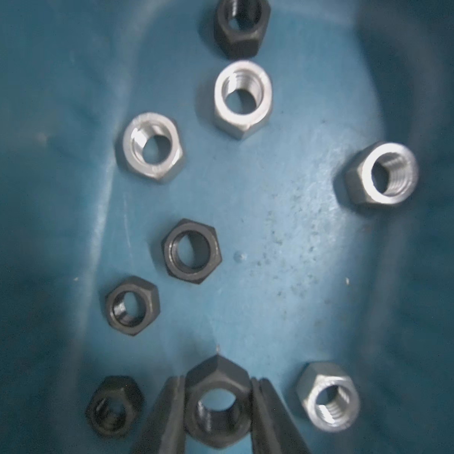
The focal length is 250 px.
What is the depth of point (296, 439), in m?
0.063
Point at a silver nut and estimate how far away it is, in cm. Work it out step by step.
Position in the image: (326, 388)
Opposite edges: (303, 408), (353, 383)
Size in the image = √((353 − 303)² + (408 − 383)²) = 56 px
Actual size ≈ 2.4 cm
Depth = focal length × actual size / size in the image = 250 × 2.4 / 56 = 10.7 cm
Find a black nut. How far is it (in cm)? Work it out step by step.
Position in the image: (112, 421)
Opposite edges: (94, 392), (136, 419)
Size in the image = √((136 − 94)² + (419 − 392)²) = 50 px
Actual size ≈ 2.1 cm
Depth = focal length × actual size / size in the image = 250 × 2.1 / 50 = 10.5 cm
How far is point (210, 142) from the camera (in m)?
0.114
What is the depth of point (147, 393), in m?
0.119
